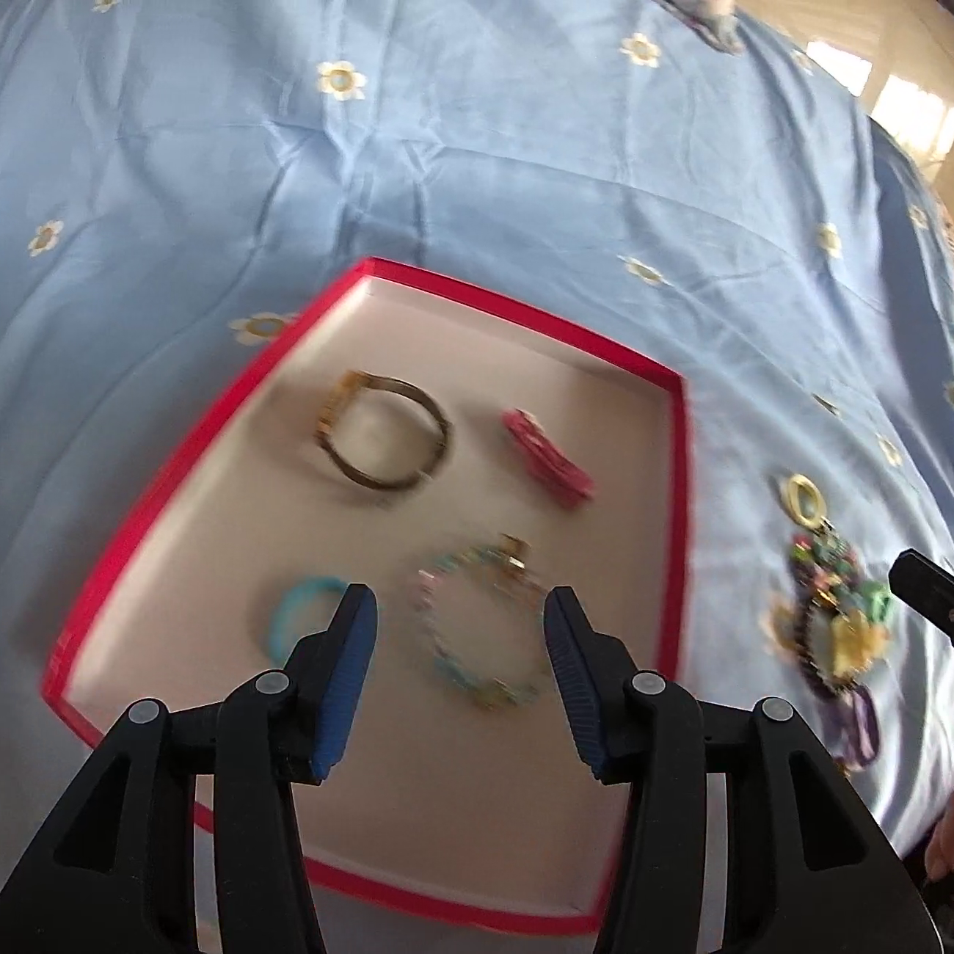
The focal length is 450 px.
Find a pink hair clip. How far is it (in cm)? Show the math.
Pixel: (547, 465)
Endpoints: (502, 414), (584, 501)
Apparent size = sqrt((584 - 502)**2 + (501 - 414)**2) = 120 px
Actual size ~ 5.9 cm
Distance from the camera = focal length * actual size / apparent size = 450 * 5.9 / 120 = 22.1 cm
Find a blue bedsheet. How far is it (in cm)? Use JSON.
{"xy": [123, 289], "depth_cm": 24.8}
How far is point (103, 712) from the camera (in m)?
0.114
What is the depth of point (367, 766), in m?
0.132
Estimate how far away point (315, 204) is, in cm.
31.7
